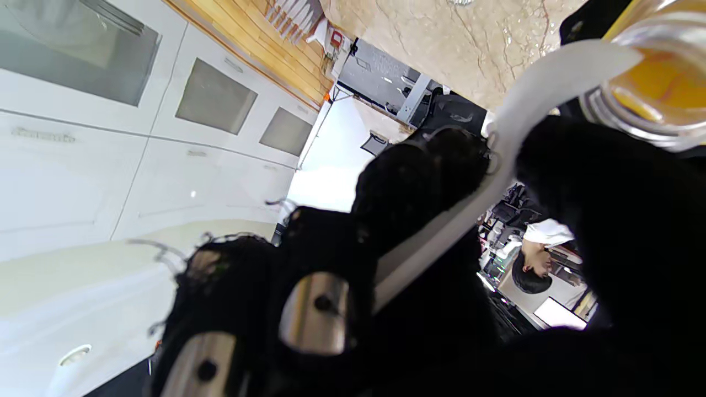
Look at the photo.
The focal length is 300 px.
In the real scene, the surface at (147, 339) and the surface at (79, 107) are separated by 63.0 centimeters, point to point.
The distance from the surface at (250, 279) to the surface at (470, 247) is 5.7 centimeters.
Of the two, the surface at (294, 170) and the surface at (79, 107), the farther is the surface at (294, 170).
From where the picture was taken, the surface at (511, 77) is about 59.0 centimeters away.
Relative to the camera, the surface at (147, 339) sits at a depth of 77.1 centimeters.
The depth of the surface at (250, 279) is 6.5 centimeters.
